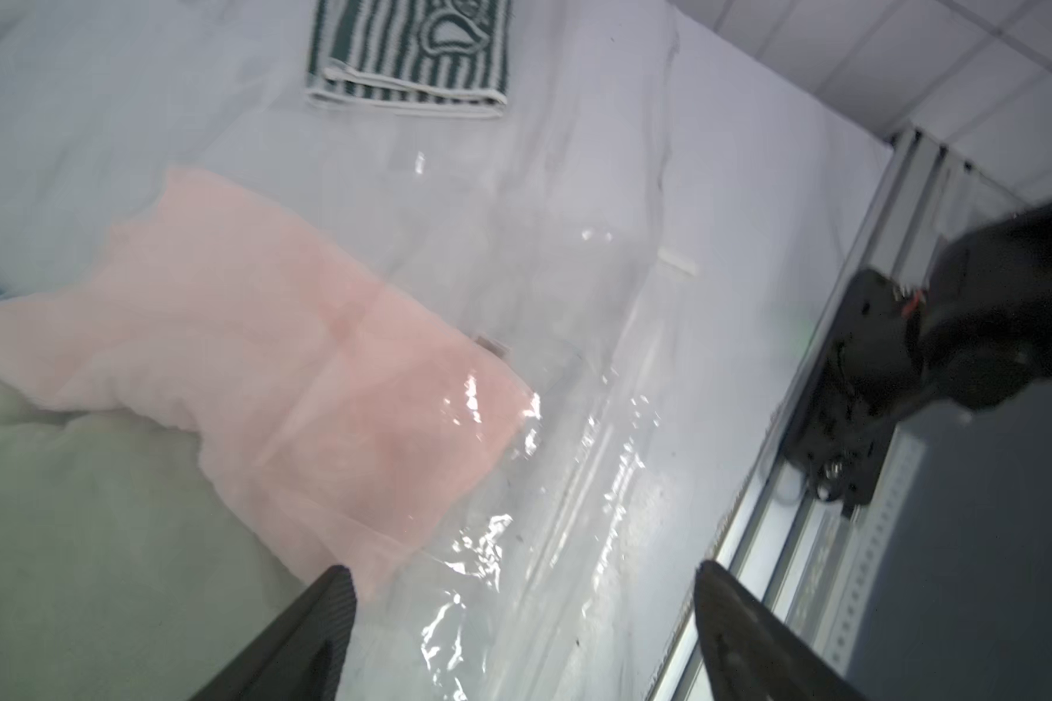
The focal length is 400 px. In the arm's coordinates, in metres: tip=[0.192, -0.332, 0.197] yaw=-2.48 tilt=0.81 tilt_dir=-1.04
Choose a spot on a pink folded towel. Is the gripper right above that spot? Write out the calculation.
Pink folded towel: pixel (265, 342)
Where the gripper would land: (468, 528)
Offset right in the image ≈ -0.139 m
Offset up in the image ≈ 0.111 m
Image right, in the arm's axes = (cos(yaw), sin(yaw)) = (cos(-2.48), sin(-2.48)) = (-0.789, -0.614)
Image up, in the arm's axes = (-sin(yaw), cos(yaw)) = (0.614, -0.789)
Move = offset right × image right + offset up × image up = -0.139 × (-0.789, -0.614) + 0.111 × (0.614, -0.789) = (0.178, -0.002) m
Goal = tip + move = (0.192, -0.332) + (0.178, -0.002) = (0.370, -0.334) m
Distance to move = √(0.178² + (-0.002)²) = 0.178 m
Lined up (within 0.02 m)? 0.178 ≥ 0.02, so no
